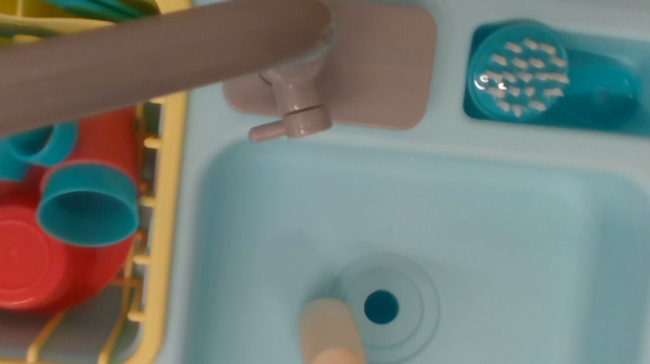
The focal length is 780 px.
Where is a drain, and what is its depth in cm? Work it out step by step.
Pixel: (388, 290)
Edges: (367, 256), (416, 353)
Span in the image = √((416 - 367)² + (353 - 256)²) = 109 px
Real span ≈ 5.7 cm
Depth = focal length · real span / span in the image = 780 · 5.7 / 109 = 40.8 cm
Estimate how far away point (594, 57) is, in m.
0.36
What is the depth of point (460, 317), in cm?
40.6
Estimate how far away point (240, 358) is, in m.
0.41
